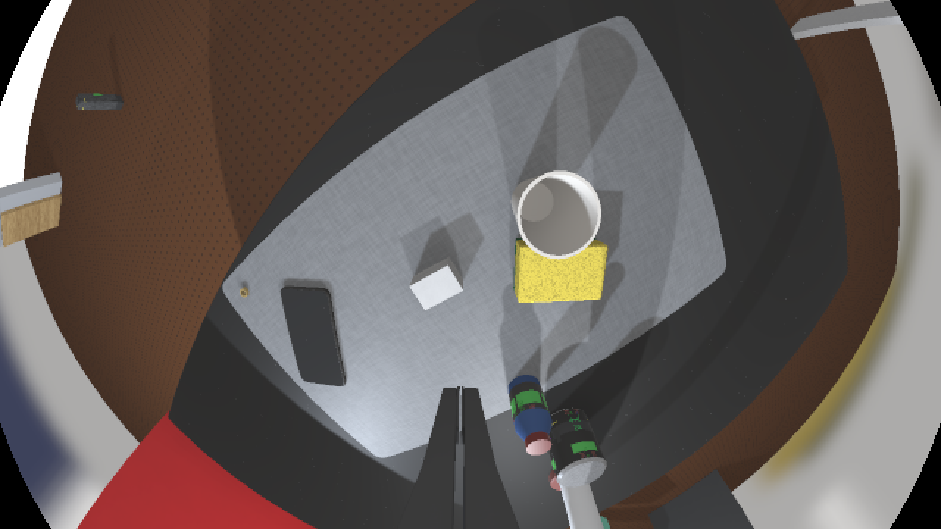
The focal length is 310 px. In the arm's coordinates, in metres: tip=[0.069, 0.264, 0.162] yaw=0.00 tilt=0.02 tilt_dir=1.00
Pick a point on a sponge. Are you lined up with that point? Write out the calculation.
Sponge: pixel (559, 274)
Going straight down, the gripper lands at: (461, 258)
Error right in the picture ≈ 0.104 m
Error up in the picture ≈ -0.004 m
Picture right, in the arm's axes = (cos(yaw), sin(yaw)) = (cos(0.00), sin(0.00)) = (1.000, 0.000)
Picture up, in the arm's axes = (-sin(yaw), cos(yaw)) = (0.000, 1.000)
Move = error right × picture right + error up × picture up = 0.104 × (1.000, 0.000) + (-0.004) × (0.000, 1.000) = (0.104, -0.004) m
Target = tip + move = (0.069, 0.264) + (0.104, -0.004) = (0.173, 0.260) m
Length of the move = √(0.104² + (-0.004)²) = 0.104 m
Lined up (within 0.02 m)? 0.104 ≥ 0.02, so no
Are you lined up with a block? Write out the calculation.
Block: pixel (437, 284)
Going straight down, the gripper lands at: (461, 258)
Error right in the picture ≈ -0.026 m
Error up in the picture ≈ -0.019 m
Picture right, in the arm's axes = (cos(yaw), sin(yaw)) = (cos(0.00), sin(0.00)) = (1.000, 0.000)
Picture up, in the arm's axes = (-sin(yaw), cos(yaw)) = (0.000, 1.000)
Move = error right × picture right + error up × picture up = -0.026 × (1.000, 0.000) + (-0.019) × (0.000, 1.000) = (-0.026, -0.019) m
Target = tip + move = (0.069, 0.264) + (-0.026, -0.019) = (0.043, 0.245) m
Length of the move = √((-0.026)² + (-0.019)²) = 0.032 m
Lined up (within 0.02 m)? 0.032 ≥ 0.02, so no
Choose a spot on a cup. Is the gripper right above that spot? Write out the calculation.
Cup: pixel (556, 213)
Going straight down, the gripper lands at: (461, 258)
Error right in the picture ≈ 0.100 m
Error up in the picture ≈ 0.058 m
Picture right, in the arm's axes = (cos(yaw), sin(yaw)) = (cos(0.00), sin(0.00)) = (1.000, 0.000)
Picture up, in the arm's axes = (-sin(yaw), cos(yaw)) = (0.000, 1.000)
Move = error right × picture right + error up × picture up = 0.100 × (1.000, 0.000) + 0.058 × (0.000, 1.000) = (0.100, 0.058) m
Target = tip + move = (0.069, 0.264) + (0.100, 0.058) = (0.169, 0.322) m
Length of the move = √(0.100² + 0.058²) = 0.116 m
Lined up (within 0.02 m)? 0.116 ≥ 0.02, so no
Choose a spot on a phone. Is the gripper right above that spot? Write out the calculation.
Phone: pixel (313, 334)
Going straight down, the gripper lands at: (461, 258)
Error right in the picture ≈ -0.198 m
Error up in the picture ≈ -0.107 m
Picture right, in the arm's axes = (cos(yaw), sin(yaw)) = (cos(0.00), sin(0.00)) = (1.000, 0.000)
Picture up, in the arm's axes = (-sin(yaw), cos(yaw)) = (0.000, 1.000)
Move = error right × picture right + error up × picture up = -0.198 × (1.000, 0.000) + (-0.107) × (0.000, 1.000) = (-0.198, -0.107) m
Target = tip + move = (0.069, 0.264) + (-0.198, -0.107) = (-0.129, 0.157) m
Length of the move = √((-0.198)² + (-0.107)²) = 0.225 m
Lined up (within 0.02 m)? 0.225 ≥ 0.02, so no
